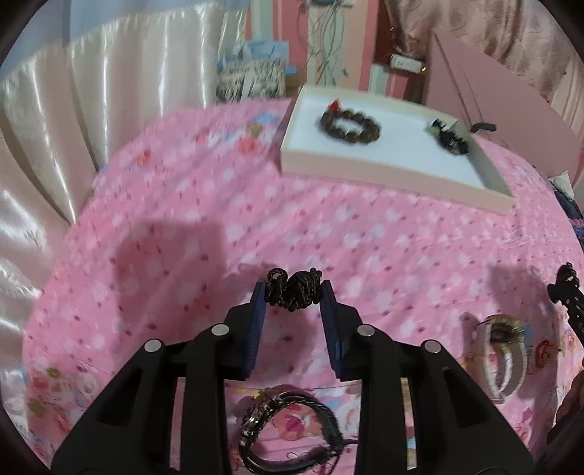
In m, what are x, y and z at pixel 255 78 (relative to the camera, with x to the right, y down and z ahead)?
(-0.103, -0.435, 0.523)

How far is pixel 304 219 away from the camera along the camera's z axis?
20.7 centimetres

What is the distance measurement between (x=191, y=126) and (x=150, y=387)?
14.70 inches

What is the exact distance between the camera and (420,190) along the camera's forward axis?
0.227 m

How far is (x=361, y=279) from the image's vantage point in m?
0.171

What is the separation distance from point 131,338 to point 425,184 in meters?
0.319

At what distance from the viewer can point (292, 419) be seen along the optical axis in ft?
0.355

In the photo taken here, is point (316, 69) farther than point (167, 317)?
Yes

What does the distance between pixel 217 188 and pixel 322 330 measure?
6.63 inches

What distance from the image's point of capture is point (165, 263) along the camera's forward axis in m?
0.170

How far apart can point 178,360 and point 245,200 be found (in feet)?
0.558

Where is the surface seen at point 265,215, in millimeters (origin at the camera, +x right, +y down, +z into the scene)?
(-24, -16, 205)

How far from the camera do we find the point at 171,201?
0.637ft

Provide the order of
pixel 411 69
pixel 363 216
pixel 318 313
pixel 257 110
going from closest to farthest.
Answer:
pixel 318 313, pixel 363 216, pixel 257 110, pixel 411 69

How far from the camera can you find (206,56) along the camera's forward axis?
0.359 meters

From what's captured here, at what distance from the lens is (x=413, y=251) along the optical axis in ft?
0.613

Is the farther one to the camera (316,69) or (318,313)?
(316,69)
